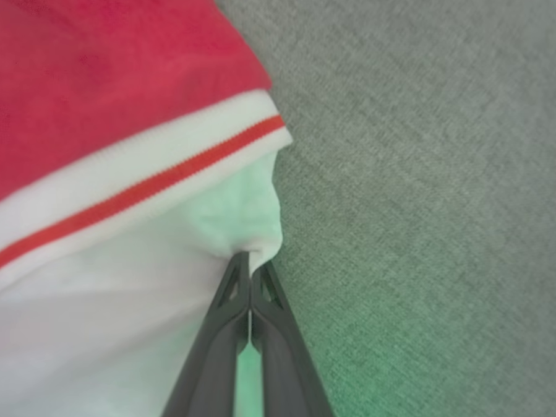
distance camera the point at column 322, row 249 9.7 cm
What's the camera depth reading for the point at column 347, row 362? 9.9 cm
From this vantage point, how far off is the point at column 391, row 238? 10.1 cm
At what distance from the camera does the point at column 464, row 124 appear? 10.7 cm
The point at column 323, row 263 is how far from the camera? 9.7 cm
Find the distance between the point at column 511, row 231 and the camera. 11.6 cm
